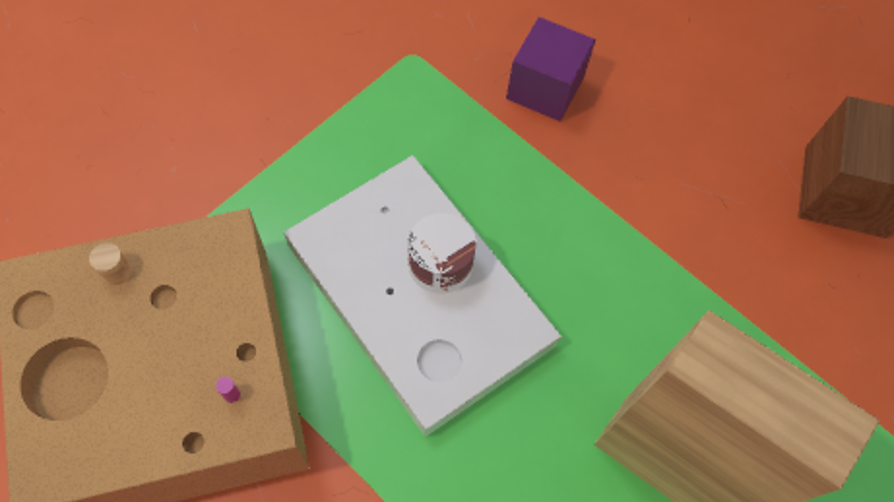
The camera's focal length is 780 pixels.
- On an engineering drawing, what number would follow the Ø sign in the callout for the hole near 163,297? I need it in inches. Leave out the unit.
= 0.5
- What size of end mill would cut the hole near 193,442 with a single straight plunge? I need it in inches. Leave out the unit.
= 0.4
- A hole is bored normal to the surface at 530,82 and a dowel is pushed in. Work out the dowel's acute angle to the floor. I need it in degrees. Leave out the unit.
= 0
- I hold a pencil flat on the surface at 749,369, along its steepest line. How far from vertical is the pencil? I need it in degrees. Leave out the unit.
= 90
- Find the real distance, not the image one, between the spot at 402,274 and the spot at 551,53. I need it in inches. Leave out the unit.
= 6.7
